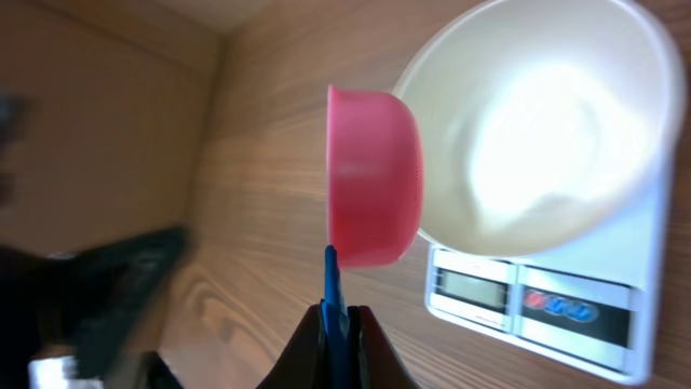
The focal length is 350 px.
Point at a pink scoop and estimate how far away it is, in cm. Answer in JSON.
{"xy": [373, 139], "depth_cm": 11.1}
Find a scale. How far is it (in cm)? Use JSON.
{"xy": [563, 302], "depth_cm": 24.0}
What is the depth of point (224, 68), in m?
0.84
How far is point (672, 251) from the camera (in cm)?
22.0
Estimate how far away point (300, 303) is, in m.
0.47
